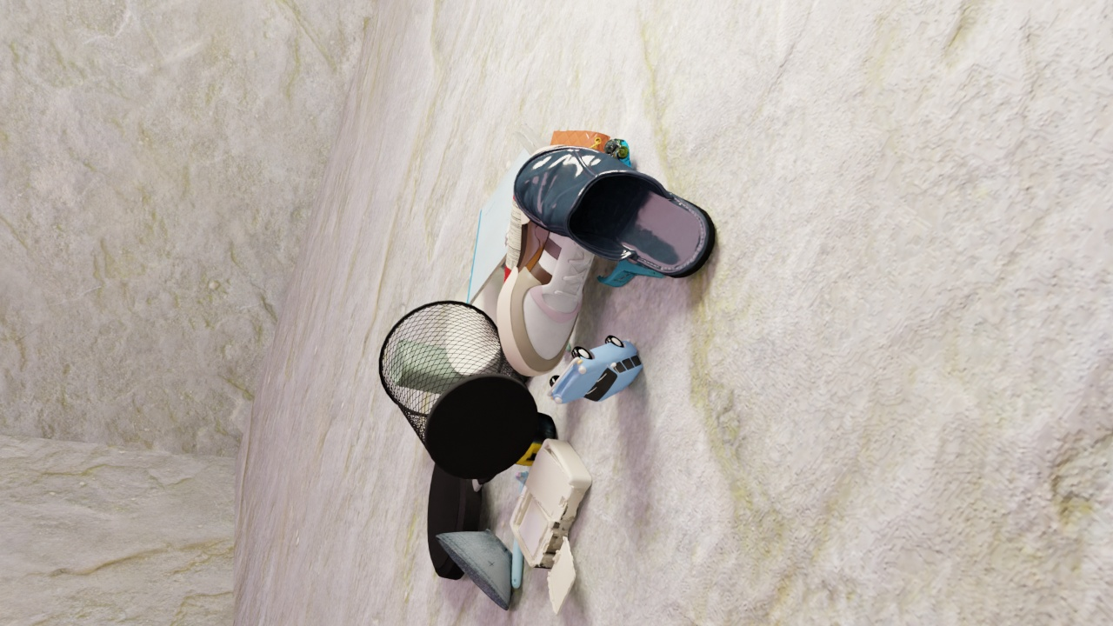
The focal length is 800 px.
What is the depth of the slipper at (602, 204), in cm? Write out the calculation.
Edges: (522, 165), (708, 258)
Actual size across the line of sight ~ 22.8 cm
Size in the image = sqrt((708 - 522)**2 + (258 - 165)**2) = 208 px
Distance = focal length * actual size / size in the image = 800 * 22.8 / 208 = 87.7 cm
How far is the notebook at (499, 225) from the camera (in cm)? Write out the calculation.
Edges: (525, 149), (467, 302)
Actual size across the line of sight ~ 26.0 cm
Size in the image = sqrt((525 - 467)**2 + (302 - 149)**2) = 164 px
Distance = focal length * actual size / size in the image = 800 * 26.0 / 164 = 126.8 cm
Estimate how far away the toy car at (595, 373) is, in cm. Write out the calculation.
Edges: (550, 390), (641, 359)
Actual size across the line of sight ~ 10.5 cm
Size in the image = sqrt((641 - 550)**2 + (390 - 359)**2) = 96 px
Distance = focal length * actual size / size in the image = 800 * 10.5 / 96 = 87.5 cm
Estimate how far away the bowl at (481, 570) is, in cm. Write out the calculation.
Edges: (440, 533), (507, 609)
Actual size across the line of sight ~ 13.7 cm
Size in the image = sqrt((507 - 440)**2 + (609 - 533)**2) = 101 px
Distance = focal length * actual size / size in the image = 800 * 13.7 / 101 = 108.5 cm
